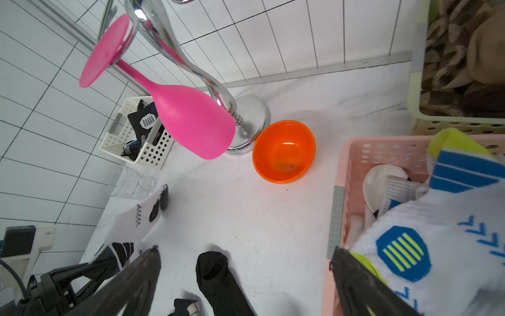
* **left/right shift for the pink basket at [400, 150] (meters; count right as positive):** 0.197
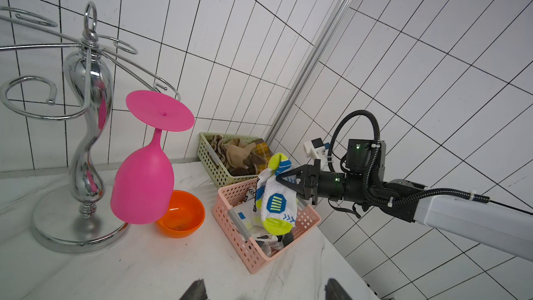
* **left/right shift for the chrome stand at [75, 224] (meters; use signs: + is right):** -0.324
